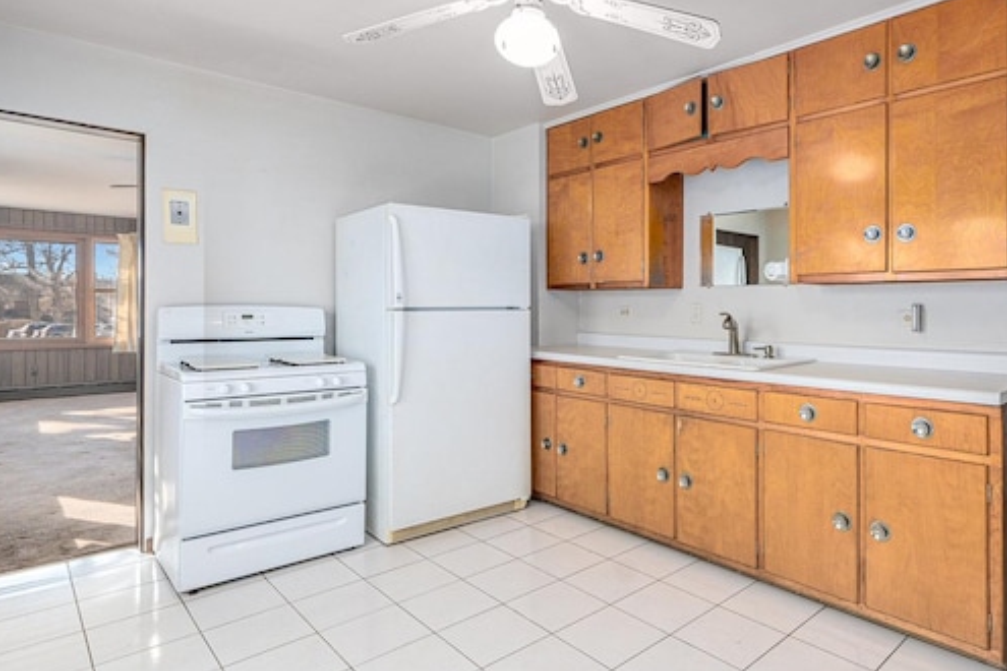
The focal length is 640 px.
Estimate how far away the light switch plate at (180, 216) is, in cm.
315.2
